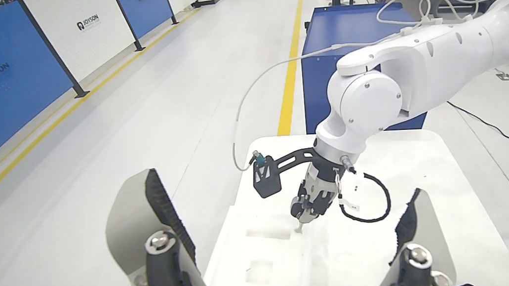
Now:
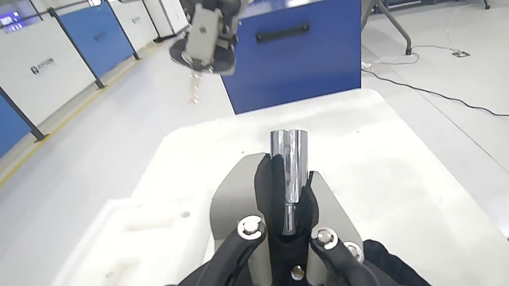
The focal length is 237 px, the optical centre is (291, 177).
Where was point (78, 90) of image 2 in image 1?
[118, 50]
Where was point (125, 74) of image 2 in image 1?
[162, 39]
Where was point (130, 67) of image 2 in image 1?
[168, 32]
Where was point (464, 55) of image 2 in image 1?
[508, 78]
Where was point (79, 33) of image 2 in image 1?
out of view
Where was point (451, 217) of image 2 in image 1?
[496, 267]
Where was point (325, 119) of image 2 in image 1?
[396, 156]
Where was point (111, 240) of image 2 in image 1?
[240, 241]
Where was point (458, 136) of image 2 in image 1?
[489, 164]
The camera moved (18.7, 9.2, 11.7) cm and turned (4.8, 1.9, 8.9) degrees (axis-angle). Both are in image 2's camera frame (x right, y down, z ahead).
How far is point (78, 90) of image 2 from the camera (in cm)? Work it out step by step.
Same point in image 1: (118, 50)
Lens distortion: too large to triangulate
Estimated depth ≈ 313.5 cm
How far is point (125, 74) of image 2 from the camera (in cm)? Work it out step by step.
Same point in image 1: (162, 39)
Lens distortion: too large to triangulate
Estimated depth ≈ 376.4 cm
